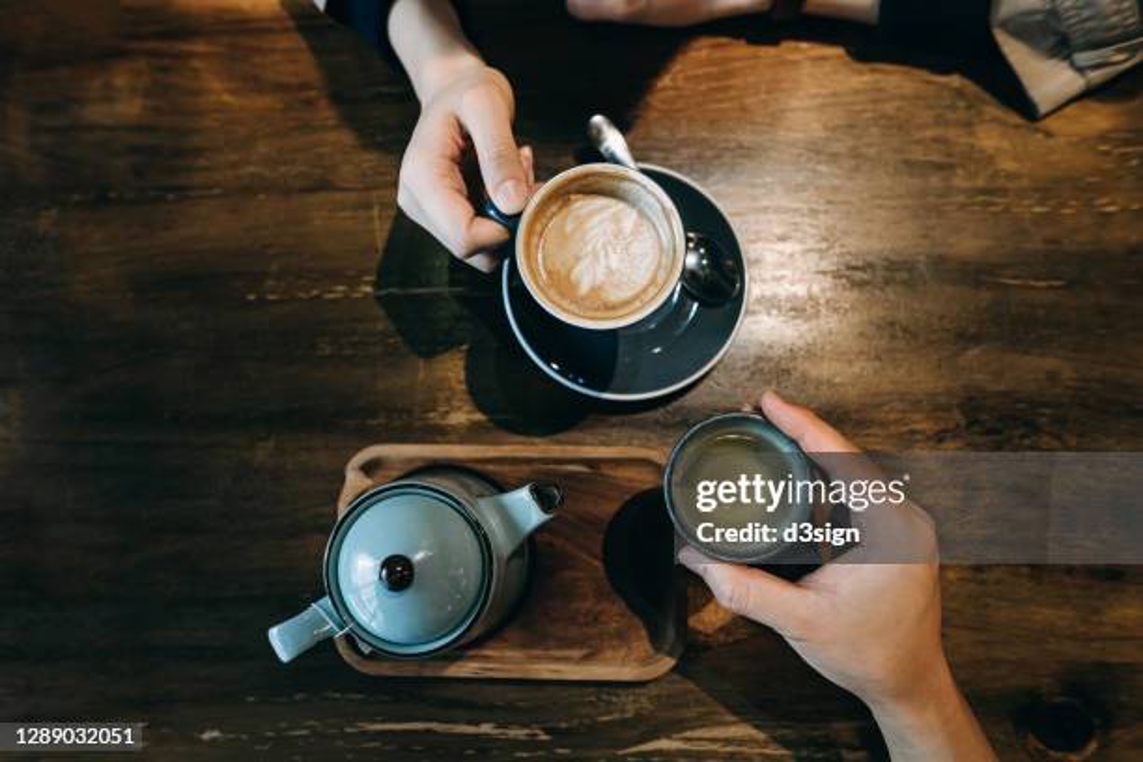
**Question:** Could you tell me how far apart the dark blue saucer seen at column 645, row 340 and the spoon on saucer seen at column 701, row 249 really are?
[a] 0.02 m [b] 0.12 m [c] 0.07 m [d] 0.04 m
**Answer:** c

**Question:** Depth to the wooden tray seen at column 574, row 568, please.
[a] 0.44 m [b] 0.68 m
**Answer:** b

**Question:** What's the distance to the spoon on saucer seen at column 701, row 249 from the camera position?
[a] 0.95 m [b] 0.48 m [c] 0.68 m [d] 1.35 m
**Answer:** c

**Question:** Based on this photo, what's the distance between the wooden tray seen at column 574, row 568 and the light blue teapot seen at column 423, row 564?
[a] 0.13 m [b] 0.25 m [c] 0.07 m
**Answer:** a

